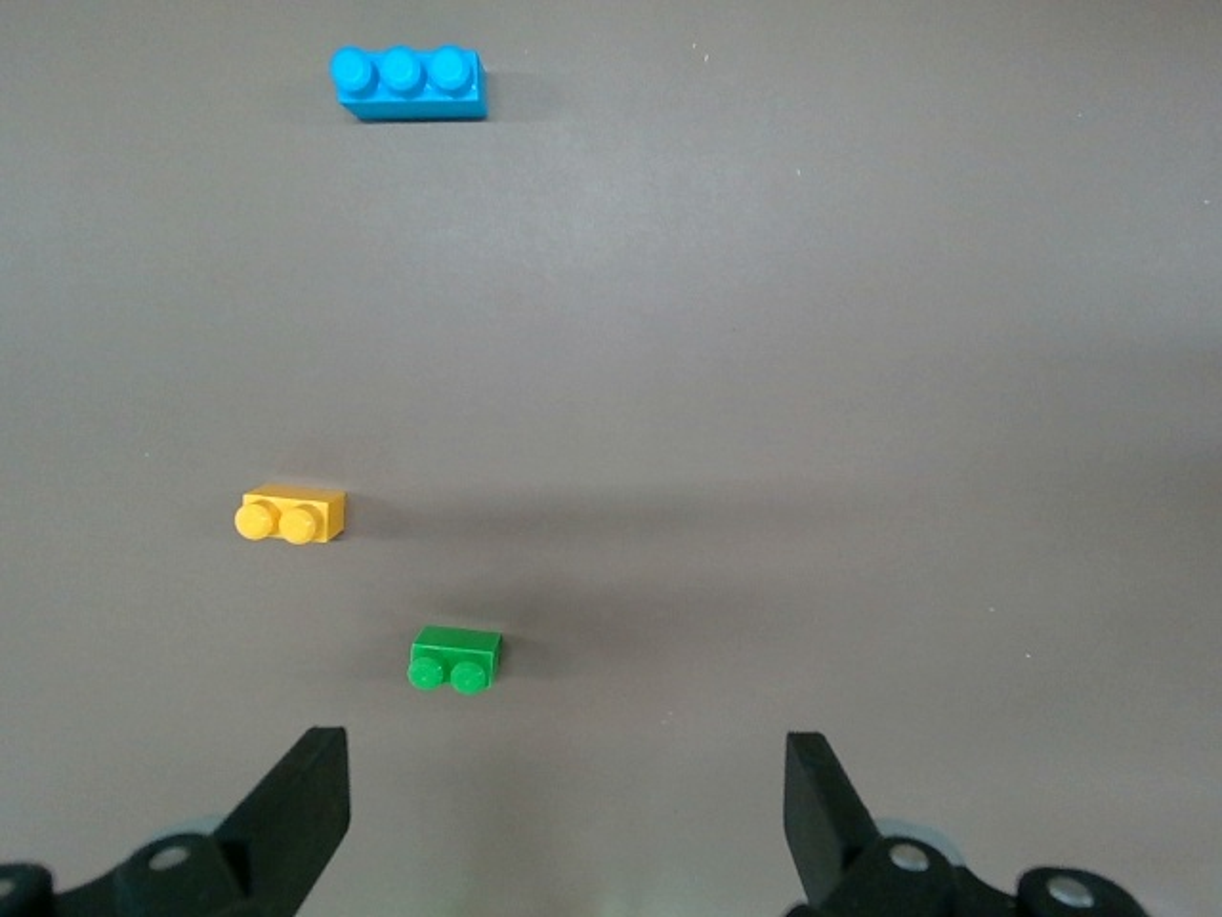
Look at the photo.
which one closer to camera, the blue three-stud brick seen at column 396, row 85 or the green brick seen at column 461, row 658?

the blue three-stud brick

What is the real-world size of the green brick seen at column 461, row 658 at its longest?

~65 millimeters

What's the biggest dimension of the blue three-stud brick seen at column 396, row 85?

~95 millimeters

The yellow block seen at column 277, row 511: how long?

~72 millimeters

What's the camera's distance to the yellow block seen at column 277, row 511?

~536 millimeters

